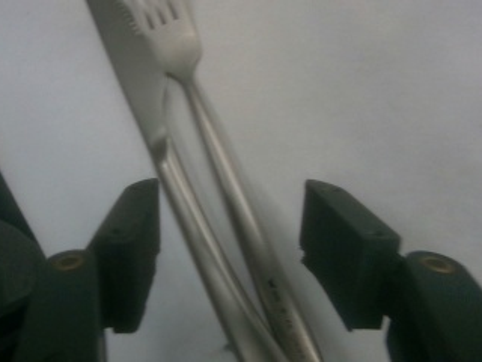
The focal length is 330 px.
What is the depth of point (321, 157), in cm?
13.2
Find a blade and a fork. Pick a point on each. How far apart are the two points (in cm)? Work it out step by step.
Blade: at (134, 62), depth: about 15.2 cm
Fork: at (163, 17), depth: about 15.4 cm
Difference in the image plane: about 2.6 cm
Depth difference = 15.4 - 15.2 = 0.2 cm
Total distance = sqrt(difference in the image plane^2 + depth difference^2) = sqrt(2.6^2 + 0.2^2) = 2.6 cm
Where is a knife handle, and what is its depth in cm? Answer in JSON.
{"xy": [256, 347], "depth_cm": 12.2}
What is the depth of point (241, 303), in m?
0.13
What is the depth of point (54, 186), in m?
0.15
